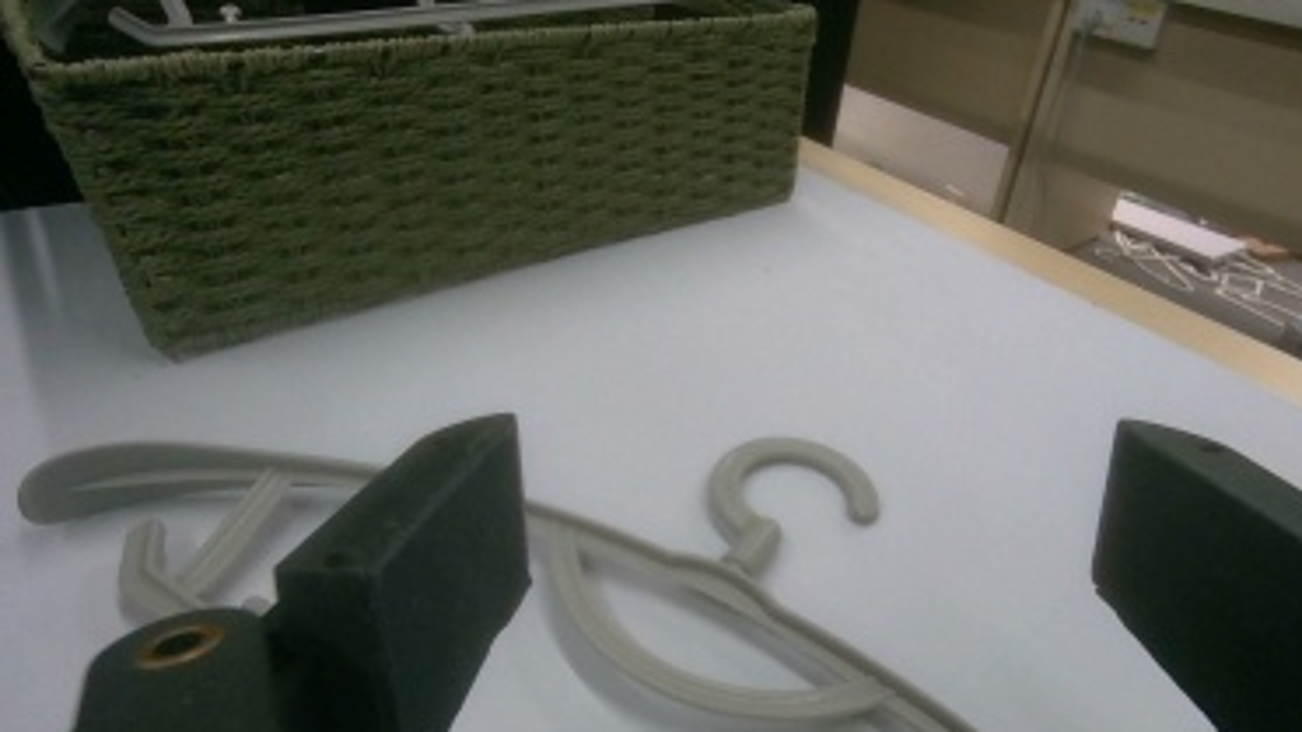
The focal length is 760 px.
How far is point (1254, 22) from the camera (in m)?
1.348
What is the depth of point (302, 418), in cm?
30.5
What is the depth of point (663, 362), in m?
0.361
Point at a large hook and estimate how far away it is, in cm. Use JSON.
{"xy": [754, 534], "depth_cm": 26.5}
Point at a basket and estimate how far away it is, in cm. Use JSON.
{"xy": [316, 180], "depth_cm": 32.7}
